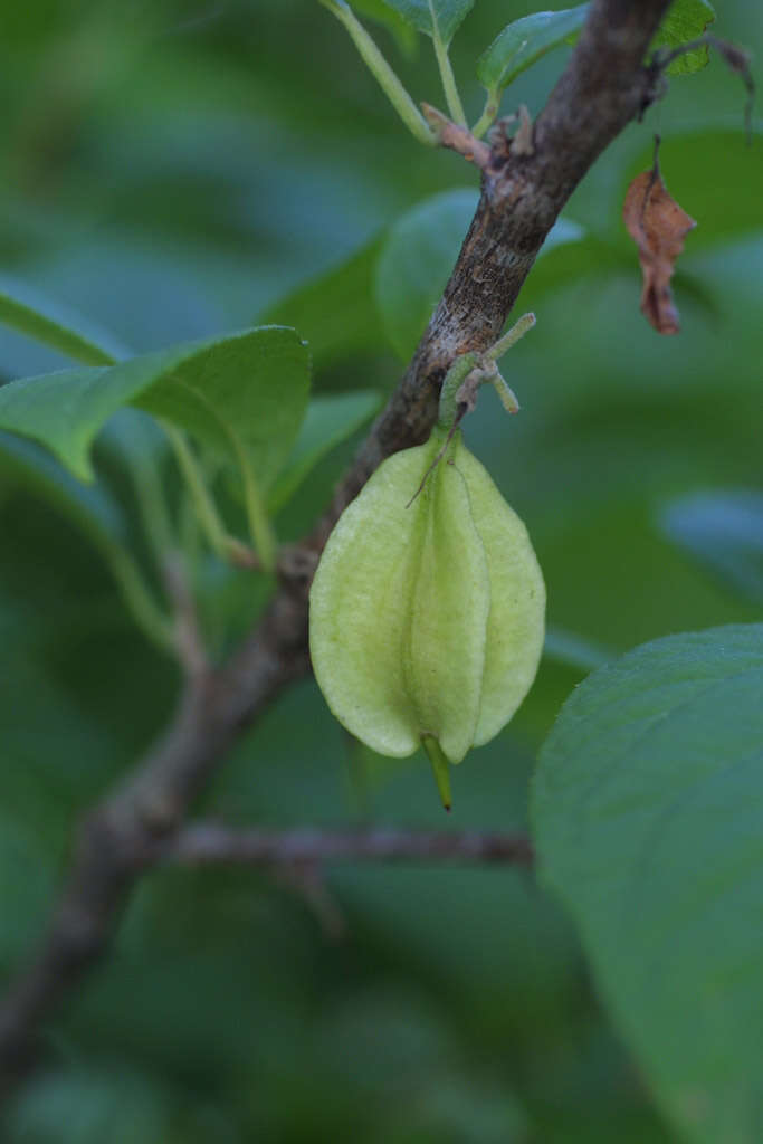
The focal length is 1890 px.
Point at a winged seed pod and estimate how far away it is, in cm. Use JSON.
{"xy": [427, 608], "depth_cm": 20.1}
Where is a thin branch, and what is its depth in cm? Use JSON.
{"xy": [343, 847], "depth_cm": 28.9}
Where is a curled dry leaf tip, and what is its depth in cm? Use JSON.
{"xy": [657, 242], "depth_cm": 21.0}
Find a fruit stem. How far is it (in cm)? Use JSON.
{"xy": [438, 769], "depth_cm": 20.5}
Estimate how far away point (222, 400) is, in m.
0.217
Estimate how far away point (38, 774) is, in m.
0.386
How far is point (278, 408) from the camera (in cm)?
22.3
